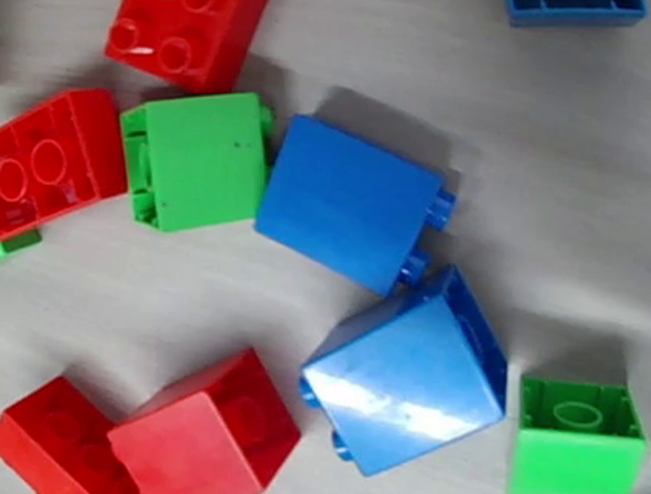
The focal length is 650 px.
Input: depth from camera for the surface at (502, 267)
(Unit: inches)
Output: 6.3
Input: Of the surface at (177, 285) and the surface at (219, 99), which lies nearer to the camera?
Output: surface at (219, 99)
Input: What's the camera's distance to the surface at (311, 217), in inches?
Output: 6.1
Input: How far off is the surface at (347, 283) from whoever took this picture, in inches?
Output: 6.8
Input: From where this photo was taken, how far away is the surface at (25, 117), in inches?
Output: 6.5
